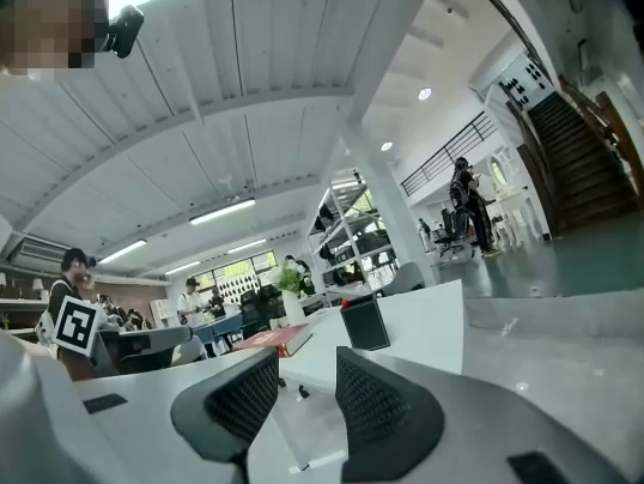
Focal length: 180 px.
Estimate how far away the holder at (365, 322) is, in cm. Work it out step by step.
True size ~ 8.7 cm
Opposite edges: (345, 330), (382, 318)
Size in the image = sqrt((382 - 345)**2 + (330 - 318)**2) = 39 px
Depth = focal length * true size / size in the image = 180 * 8.7 / 39 = 40.2 cm
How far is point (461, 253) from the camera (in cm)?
345.0
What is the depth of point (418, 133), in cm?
559.7
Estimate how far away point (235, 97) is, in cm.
139.6
